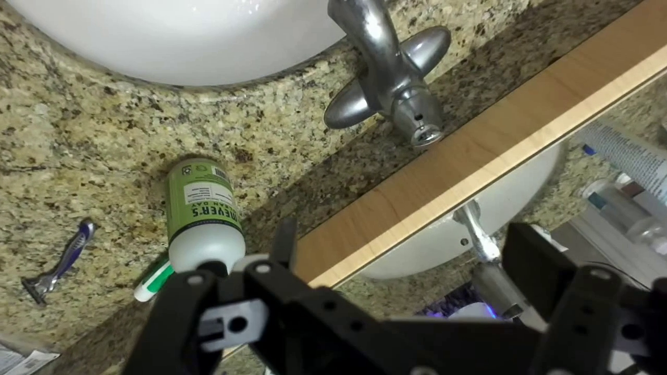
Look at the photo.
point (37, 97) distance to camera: 12.5 inches
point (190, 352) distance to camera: 3.3 inches
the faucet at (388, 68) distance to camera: 13.2 inches
